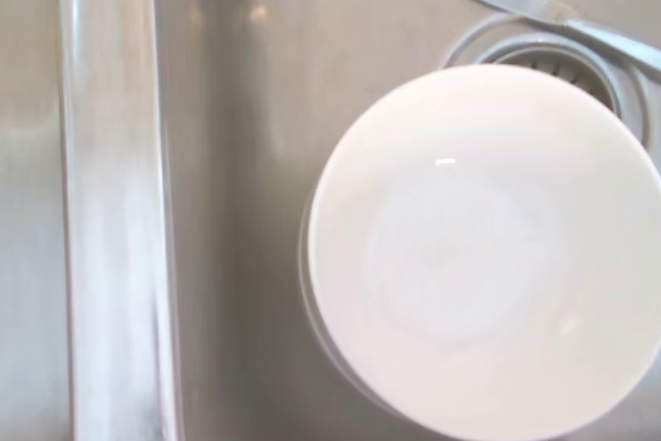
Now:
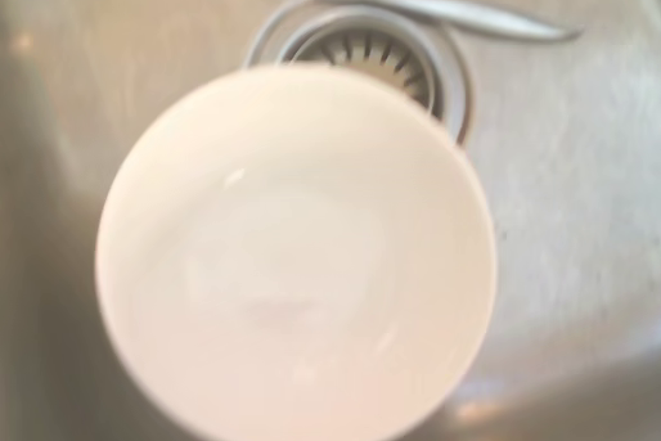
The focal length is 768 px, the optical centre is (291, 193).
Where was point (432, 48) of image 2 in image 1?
[618, 88]
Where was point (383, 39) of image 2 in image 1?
[573, 70]
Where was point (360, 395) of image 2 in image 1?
[521, 384]
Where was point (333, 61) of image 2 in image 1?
hidden
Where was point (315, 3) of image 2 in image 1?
[518, 23]
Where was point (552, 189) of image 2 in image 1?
out of view
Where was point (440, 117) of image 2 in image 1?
hidden
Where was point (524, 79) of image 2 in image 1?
out of view
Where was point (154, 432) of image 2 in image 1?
[288, 382]
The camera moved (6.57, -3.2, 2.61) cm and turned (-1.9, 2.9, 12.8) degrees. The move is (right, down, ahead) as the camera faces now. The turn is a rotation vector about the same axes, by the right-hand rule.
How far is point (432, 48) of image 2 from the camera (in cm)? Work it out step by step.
Same point in image 1: (618, 88)
Lens distortion: small
With the camera's turn undone = (618, 88) rotated by (1.9, -2.9, -12.8) degrees = (542, 0)
Parallax in x = 542 - 432 = 110 px
Pixels from centre = 542 - 291 = 251 px
Depth = (focal length * move right - pixels from centre * move ahead) / parallax = (768 * 6.57 - 251 * 2.61) / 110 = (5045.76 - 655.11) / 110 = 4390.65 / 110 = 39.9 cm
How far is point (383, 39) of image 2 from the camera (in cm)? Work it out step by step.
Same point in image 1: (573, 70)
Lens distortion: small
With the camera's turn undone = (573, 70) rotated by (1.9, -2.9, -12.8) degrees = (495, -9)
Parallax in x = 495 - 383 = 112 px
Pixels from centre = 495 - 291 = 204 px
Depth = (focal length * move right - pixels from centre * move ahead) / parallax = (768 * 6.57 - 204 * 2.61) / 112 = (5045.76 - 532.44) / 112 = 4513.32 / 112 = 40.3 cm
